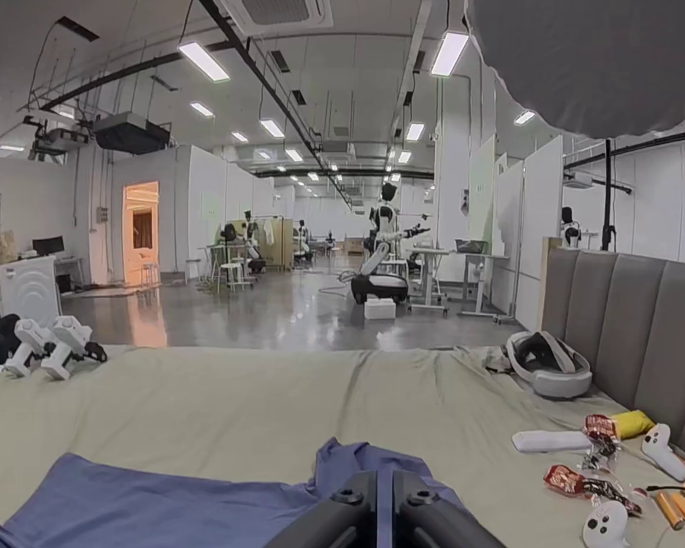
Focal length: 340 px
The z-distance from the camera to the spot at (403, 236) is 4.16 m.
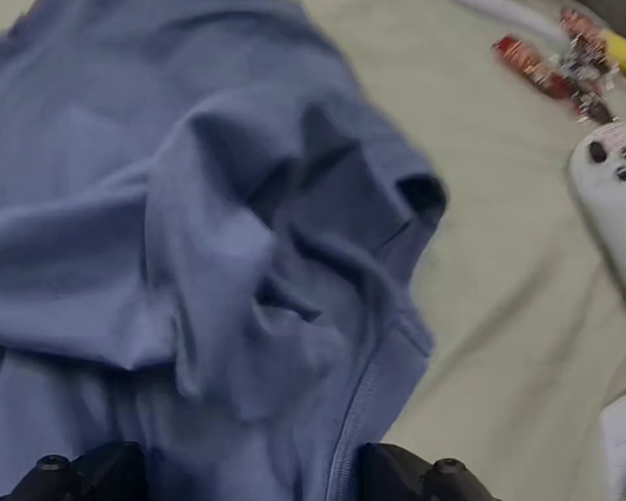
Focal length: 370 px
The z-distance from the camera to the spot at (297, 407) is 0.11 m.
